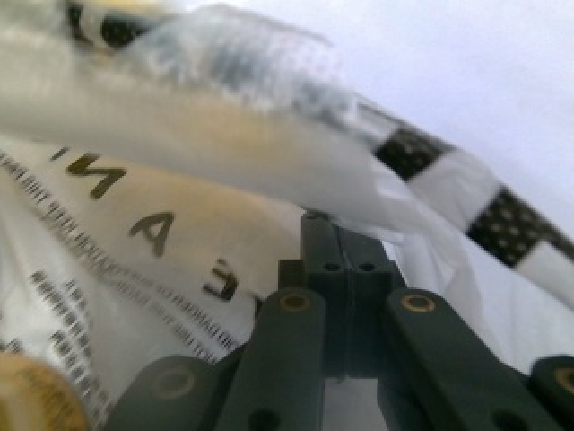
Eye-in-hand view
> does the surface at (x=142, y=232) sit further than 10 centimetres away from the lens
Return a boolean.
True
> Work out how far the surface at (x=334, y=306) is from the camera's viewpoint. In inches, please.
3.1 inches.
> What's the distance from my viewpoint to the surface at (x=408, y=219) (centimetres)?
14.7 centimetres.
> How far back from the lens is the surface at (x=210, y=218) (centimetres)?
14.8 centimetres.
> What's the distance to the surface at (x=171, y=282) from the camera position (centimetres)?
13.8 centimetres.
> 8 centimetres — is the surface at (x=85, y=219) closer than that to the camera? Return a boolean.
False
